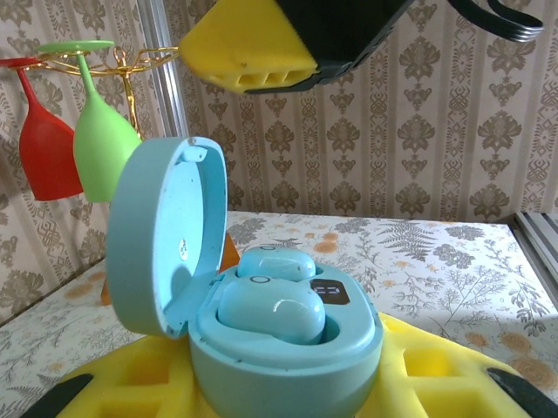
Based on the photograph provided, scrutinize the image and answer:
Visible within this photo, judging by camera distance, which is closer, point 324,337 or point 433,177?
point 324,337

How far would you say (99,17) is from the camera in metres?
0.625

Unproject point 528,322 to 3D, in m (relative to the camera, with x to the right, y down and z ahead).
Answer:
(0.286, 0.131, 0.389)

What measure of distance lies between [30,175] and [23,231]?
0.136 m

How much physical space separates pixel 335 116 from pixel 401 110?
0.422ft

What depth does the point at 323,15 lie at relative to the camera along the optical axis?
6.45 inches

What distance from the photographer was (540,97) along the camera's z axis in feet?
1.862

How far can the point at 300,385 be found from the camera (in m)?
0.053

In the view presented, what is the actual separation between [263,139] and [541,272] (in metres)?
0.560

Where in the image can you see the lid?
(164,235)

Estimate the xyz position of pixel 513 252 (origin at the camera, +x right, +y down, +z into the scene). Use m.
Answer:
(0.361, 0.066, 0.524)

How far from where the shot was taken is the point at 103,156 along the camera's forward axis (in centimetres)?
37.5

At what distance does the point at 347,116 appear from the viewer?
26.99 inches

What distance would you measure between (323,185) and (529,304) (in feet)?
1.442

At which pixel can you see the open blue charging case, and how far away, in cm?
[288,353], 5.4 cm

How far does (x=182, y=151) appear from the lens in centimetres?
7.0

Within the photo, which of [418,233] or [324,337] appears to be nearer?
[324,337]

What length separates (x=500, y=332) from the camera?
1.244 feet

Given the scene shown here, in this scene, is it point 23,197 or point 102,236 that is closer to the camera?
point 23,197
